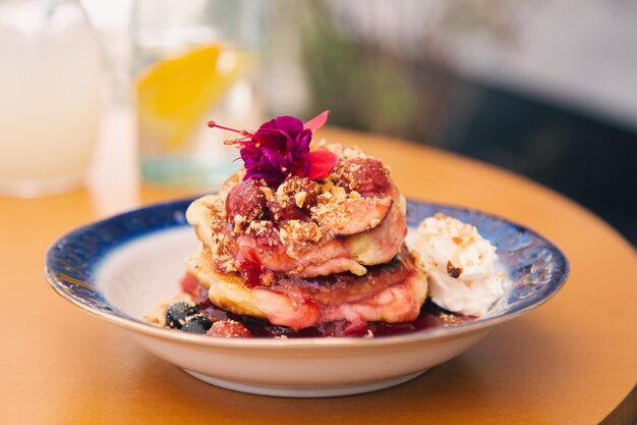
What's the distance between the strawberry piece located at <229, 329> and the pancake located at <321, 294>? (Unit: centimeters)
approx. 4.1 centimeters
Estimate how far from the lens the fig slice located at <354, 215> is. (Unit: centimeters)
approx. 55.8 centimeters
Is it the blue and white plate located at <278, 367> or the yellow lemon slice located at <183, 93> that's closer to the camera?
the blue and white plate
